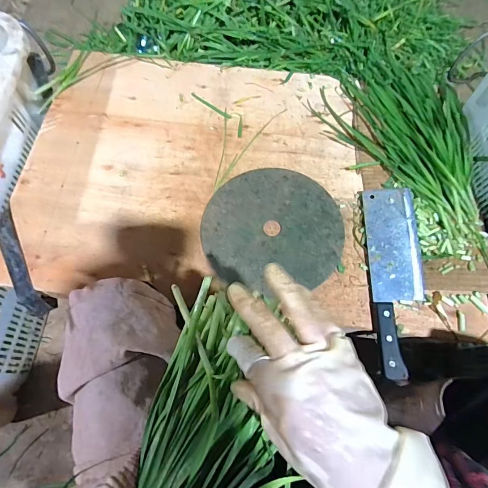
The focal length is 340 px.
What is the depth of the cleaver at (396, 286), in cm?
48.4
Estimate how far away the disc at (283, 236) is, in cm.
52.4
